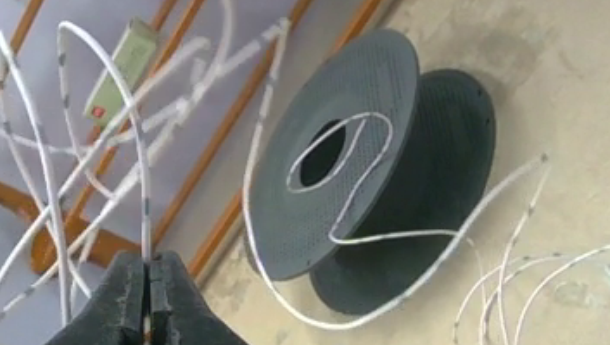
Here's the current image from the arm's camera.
Please report how much more distance separates the camera from the spot at (470,69) than from the spot at (522,242). Measure in mm. A rough figure will do. Reply in plain English.
Relative to the camera, the spot at (470,69) is deeper than the spot at (522,242) by 120 mm.
is the spot at (479,62) further away than 250 mm from cam
Reply YES or NO.
YES.
distance from camera to the spot at (545,0), in mm? A rough figure will do. Reply in plain English.
Measured from the camera, the spot at (545,0) is 538 mm away.
